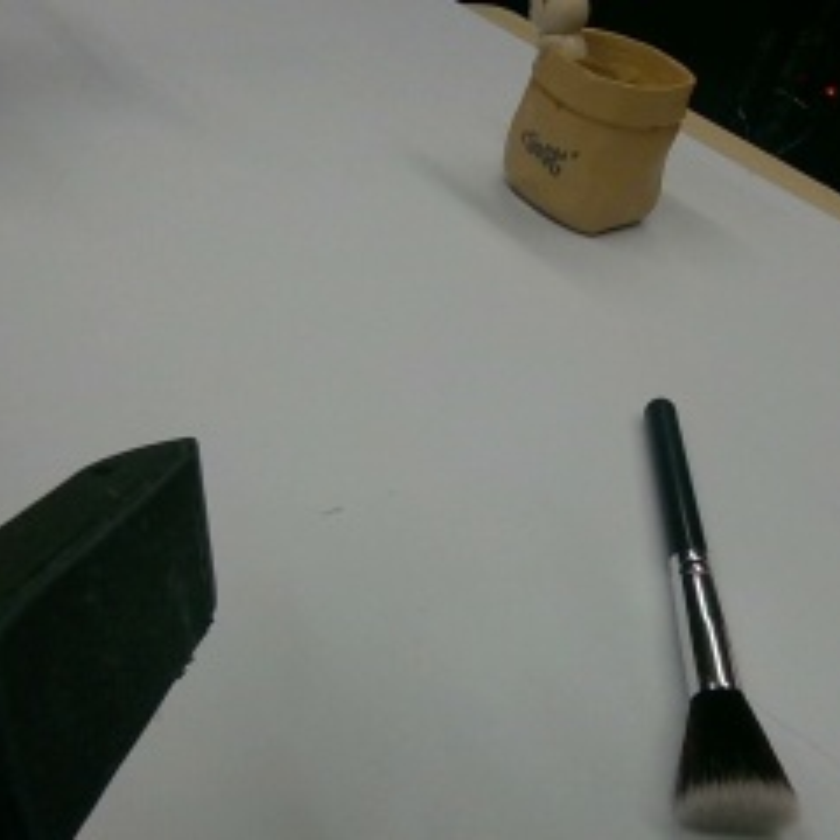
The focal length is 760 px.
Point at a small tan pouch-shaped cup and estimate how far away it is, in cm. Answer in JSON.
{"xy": [603, 103], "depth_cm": 34.3}
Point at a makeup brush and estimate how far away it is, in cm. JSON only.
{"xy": [733, 789], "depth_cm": 16.9}
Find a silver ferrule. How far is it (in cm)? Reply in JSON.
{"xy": [698, 603], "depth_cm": 21.6}
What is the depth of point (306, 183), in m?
0.37
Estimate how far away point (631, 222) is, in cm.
40.0
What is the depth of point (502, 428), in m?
0.27
